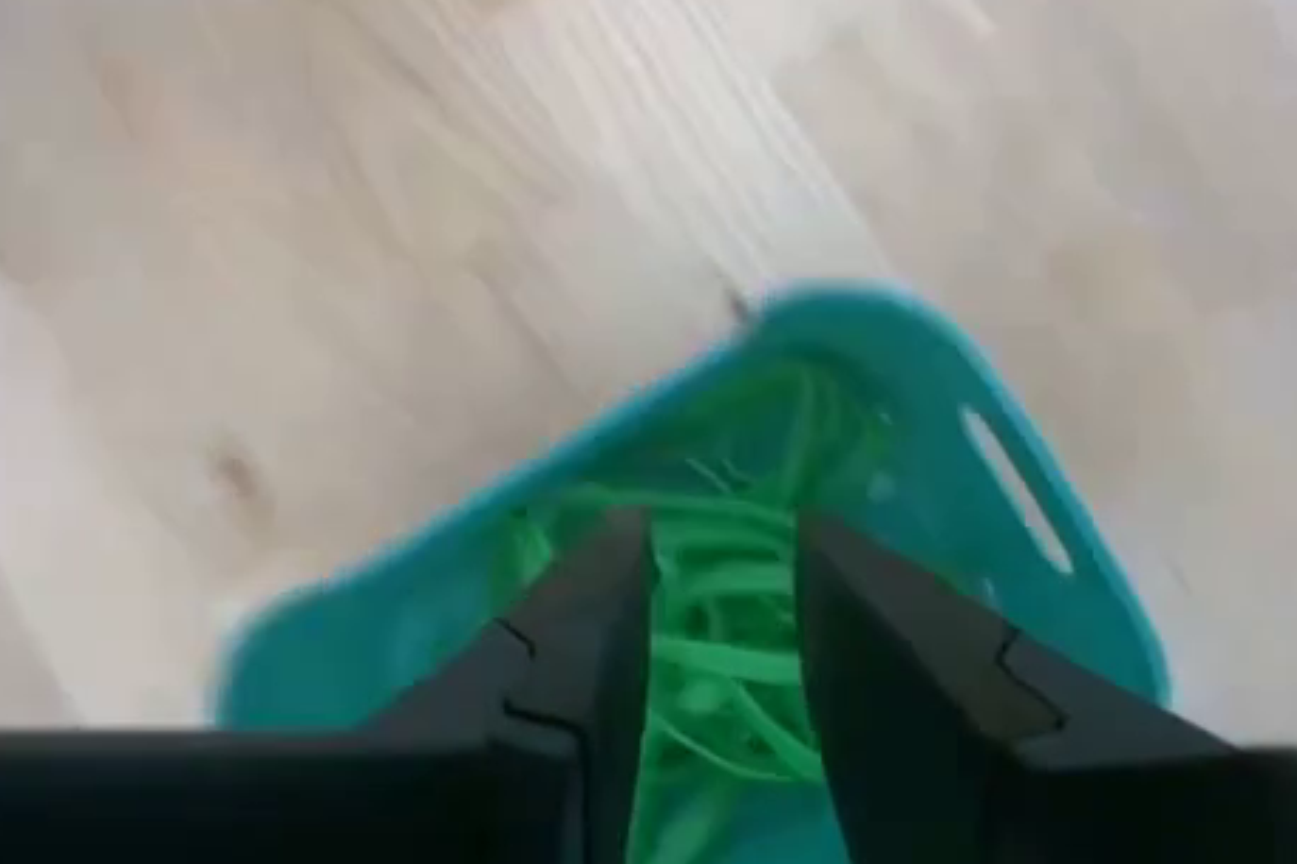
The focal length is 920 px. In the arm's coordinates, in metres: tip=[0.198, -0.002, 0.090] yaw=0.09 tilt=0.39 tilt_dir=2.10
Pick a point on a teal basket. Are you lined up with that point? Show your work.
Teal basket: pixel (969, 505)
Going straight down, the gripper lands at: (765, 467)
Gap right in the image ≈ 0.043 m
Gap up in the image ≈ -0.007 m
Image right, in the arm's axes = (cos(yaw), sin(yaw)) = (cos(0.09), sin(0.09)) = (0.996, 0.090)
Image up, in the arm's axes = (-sin(yaw), cos(yaw)) = (-0.090, 0.996)
Move = gap right × image right + gap up × image up = 0.043 × (0.996, 0.090) + (-0.007) × (-0.090, 0.996) = (0.043, -0.003) m
Goal = tip + move = (0.198, -0.002) + (0.043, -0.003) = (0.241, -0.005) m
Distance to move = √(0.043² + (-0.003)²) = 0.043 m
Lined up (within 0.02 m)? 0.043 ≥ 0.02, so no
